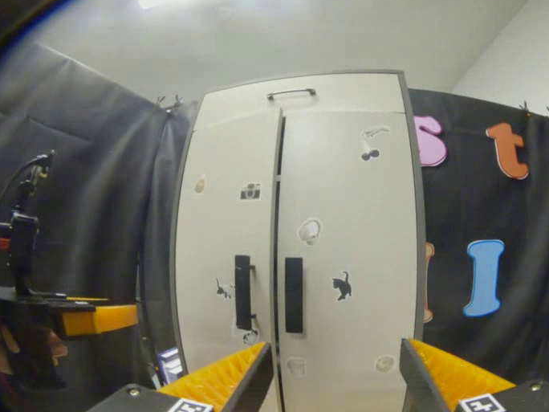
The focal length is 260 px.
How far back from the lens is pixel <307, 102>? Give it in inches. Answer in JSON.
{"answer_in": 22.4}
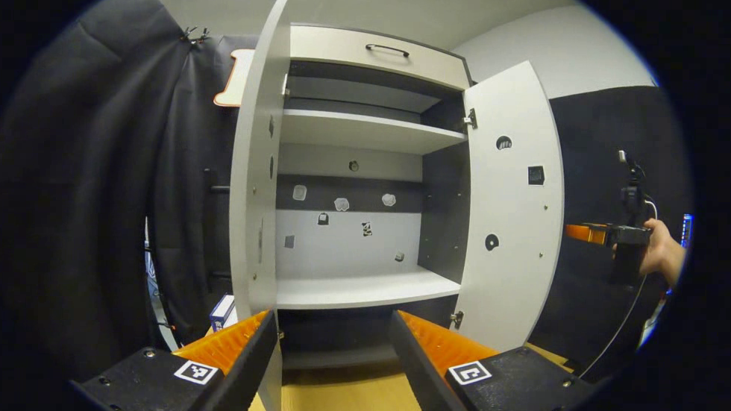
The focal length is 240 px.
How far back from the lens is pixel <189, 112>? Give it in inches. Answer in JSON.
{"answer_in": 23.3}
